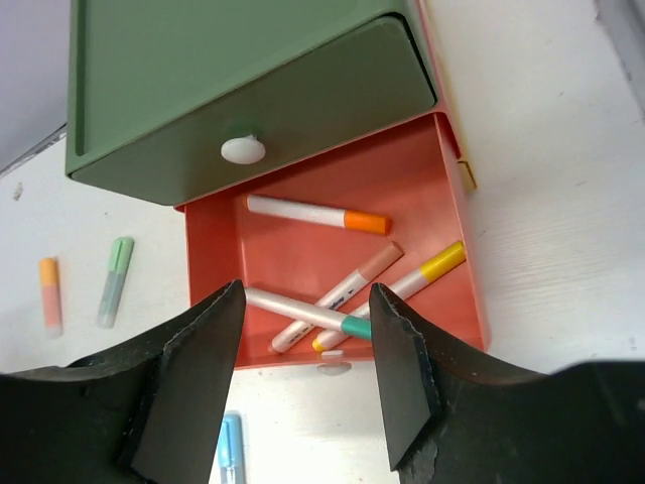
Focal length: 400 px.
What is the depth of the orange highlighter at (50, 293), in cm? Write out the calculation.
Real span: about 11.5 cm
Edges: (47, 258), (54, 337)
Span in the image = sqrt((54 - 47)^2 + (337 - 258)^2) = 79 px
Depth = focal length * real span / span in the image = 400 * 11.5 / 79 = 58.2 cm
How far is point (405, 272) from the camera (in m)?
0.257
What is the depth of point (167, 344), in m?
0.086
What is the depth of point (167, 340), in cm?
8.9
